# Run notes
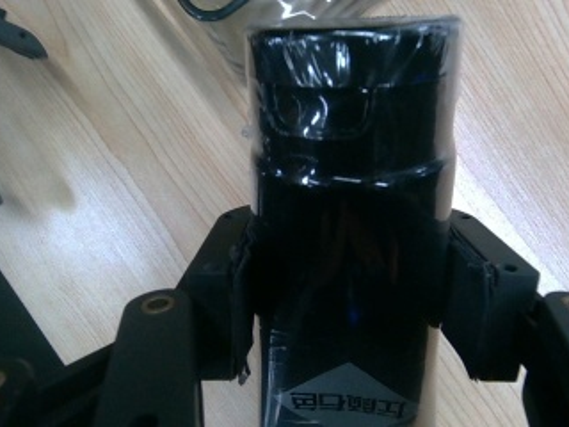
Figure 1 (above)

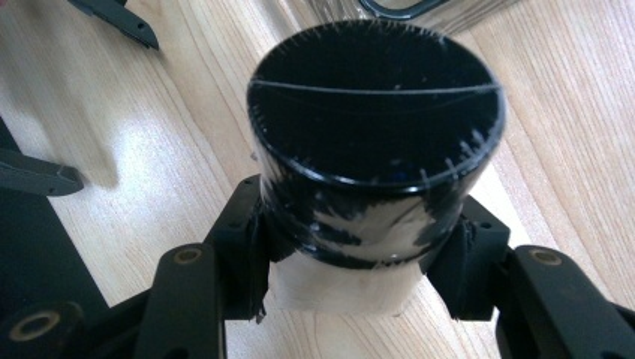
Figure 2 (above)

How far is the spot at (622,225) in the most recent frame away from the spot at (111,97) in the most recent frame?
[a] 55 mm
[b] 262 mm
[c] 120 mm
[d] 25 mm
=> b
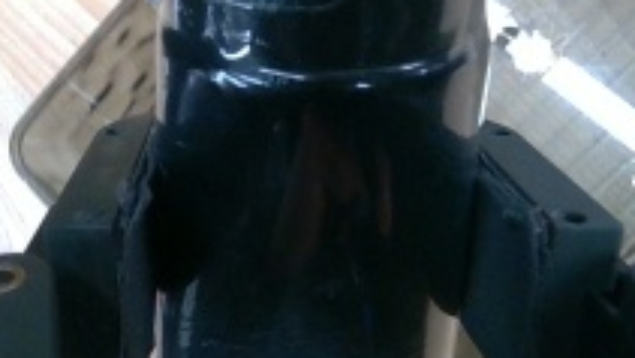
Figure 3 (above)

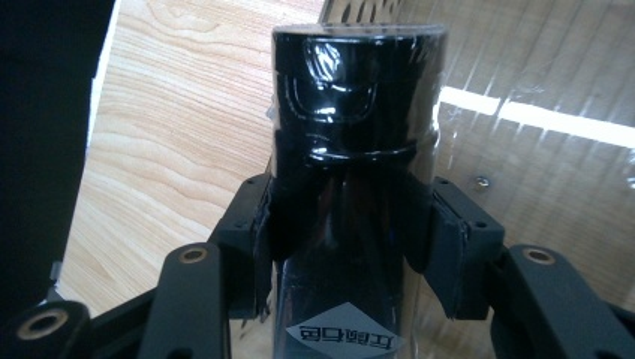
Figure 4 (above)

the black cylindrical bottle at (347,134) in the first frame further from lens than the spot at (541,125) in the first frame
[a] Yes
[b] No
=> b
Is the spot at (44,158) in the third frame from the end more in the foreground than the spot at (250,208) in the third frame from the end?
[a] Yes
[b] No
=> b
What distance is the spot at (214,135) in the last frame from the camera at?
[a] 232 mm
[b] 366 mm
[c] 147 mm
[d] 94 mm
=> a
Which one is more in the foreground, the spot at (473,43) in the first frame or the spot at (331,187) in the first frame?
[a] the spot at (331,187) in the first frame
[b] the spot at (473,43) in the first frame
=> a
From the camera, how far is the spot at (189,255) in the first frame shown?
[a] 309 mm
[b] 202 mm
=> b
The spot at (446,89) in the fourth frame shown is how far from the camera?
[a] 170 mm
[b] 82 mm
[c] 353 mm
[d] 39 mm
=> a
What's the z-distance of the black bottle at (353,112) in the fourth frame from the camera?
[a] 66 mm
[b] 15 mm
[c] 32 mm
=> a
